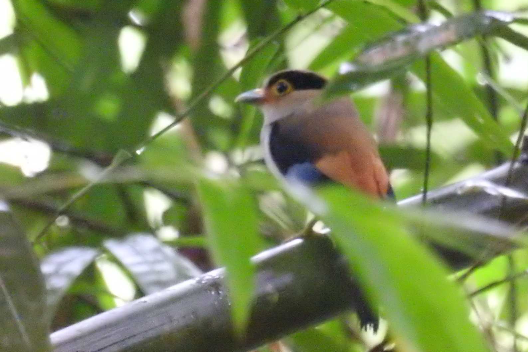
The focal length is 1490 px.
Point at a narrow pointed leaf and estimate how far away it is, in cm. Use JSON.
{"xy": [439, 68], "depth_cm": 94.4}
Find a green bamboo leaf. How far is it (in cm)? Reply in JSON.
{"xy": [412, 48], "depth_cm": 77.4}
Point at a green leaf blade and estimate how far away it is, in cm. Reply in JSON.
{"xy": [232, 239], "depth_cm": 69.4}
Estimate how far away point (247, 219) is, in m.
0.698
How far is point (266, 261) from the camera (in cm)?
90.5
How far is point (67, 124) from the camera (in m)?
1.306
